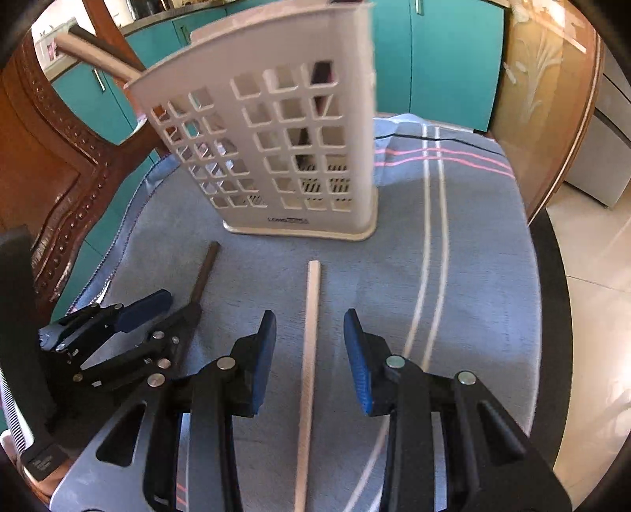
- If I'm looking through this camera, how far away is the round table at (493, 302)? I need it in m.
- ~0.122 meters.
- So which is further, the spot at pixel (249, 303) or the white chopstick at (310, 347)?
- The spot at pixel (249, 303).
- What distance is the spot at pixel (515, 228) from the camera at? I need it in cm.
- ~13.9 centimeters.
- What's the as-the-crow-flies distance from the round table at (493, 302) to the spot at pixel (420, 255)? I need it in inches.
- ~2.4 inches.
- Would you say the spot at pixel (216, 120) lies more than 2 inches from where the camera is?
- Yes.
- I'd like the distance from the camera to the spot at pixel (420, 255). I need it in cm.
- ~15.5 centimeters.
